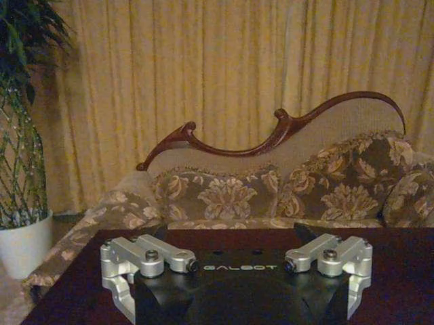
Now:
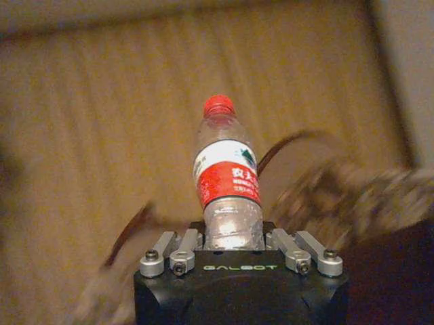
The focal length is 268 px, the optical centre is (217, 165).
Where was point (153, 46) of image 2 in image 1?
out of view
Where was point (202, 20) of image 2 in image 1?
out of view
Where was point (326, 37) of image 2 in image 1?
out of view
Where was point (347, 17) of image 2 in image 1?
out of view
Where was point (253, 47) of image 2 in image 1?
out of view
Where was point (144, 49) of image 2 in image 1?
out of view
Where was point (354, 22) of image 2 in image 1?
out of view
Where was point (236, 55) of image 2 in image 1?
out of view
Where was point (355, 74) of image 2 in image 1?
out of view
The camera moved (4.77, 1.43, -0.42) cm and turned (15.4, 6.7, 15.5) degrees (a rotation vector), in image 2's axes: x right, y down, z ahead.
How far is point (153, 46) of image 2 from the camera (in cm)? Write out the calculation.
Match in image 1: out of view, so can't triangulate
Estimated depth ~ 163.4 cm
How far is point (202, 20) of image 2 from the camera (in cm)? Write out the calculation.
Match in image 1: out of view, so can't triangulate
Estimated depth ~ 169.5 cm
